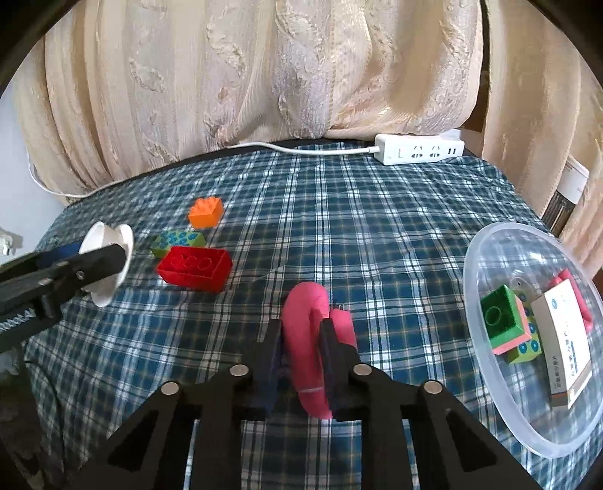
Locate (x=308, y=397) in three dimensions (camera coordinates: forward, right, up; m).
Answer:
(0.105, 0.003, -0.067)

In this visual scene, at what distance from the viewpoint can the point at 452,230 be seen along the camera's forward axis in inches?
8.16

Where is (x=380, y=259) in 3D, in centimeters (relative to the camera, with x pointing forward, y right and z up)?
(19.2, 6.7, 0.5)

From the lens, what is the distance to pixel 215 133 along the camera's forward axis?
15.33 inches

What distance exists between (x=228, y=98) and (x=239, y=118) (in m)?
0.05

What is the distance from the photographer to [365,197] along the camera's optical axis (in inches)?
10.13

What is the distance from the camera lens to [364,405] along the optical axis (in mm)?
64

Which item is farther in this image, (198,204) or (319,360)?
(198,204)

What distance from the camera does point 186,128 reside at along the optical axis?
1.221ft

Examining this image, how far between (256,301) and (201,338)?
52mm

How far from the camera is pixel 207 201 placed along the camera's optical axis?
247 mm

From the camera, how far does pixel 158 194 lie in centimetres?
33.1

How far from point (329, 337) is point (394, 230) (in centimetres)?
15.6

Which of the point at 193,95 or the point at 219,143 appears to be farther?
the point at 219,143

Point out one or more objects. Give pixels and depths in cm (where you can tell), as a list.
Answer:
- folded pink foam roller [313, 332]: 11.7 cm
- clear plastic bowl [510, 392]

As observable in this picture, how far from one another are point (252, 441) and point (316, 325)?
0.269 feet

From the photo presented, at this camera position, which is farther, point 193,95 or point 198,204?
point 193,95

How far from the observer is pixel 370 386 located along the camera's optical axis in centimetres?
6.8
